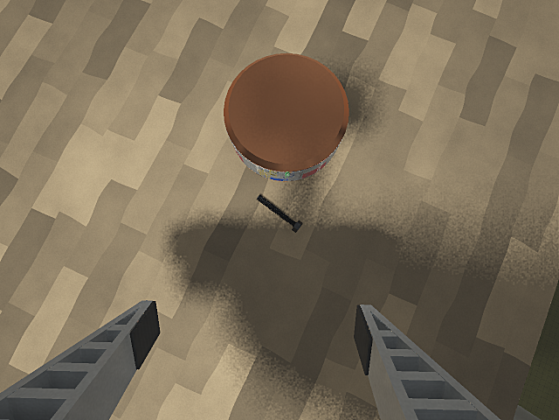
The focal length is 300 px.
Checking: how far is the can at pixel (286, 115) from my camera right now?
19.7 centimetres
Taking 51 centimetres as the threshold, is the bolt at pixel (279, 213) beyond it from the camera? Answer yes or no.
no
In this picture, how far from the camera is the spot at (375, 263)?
21.8 centimetres
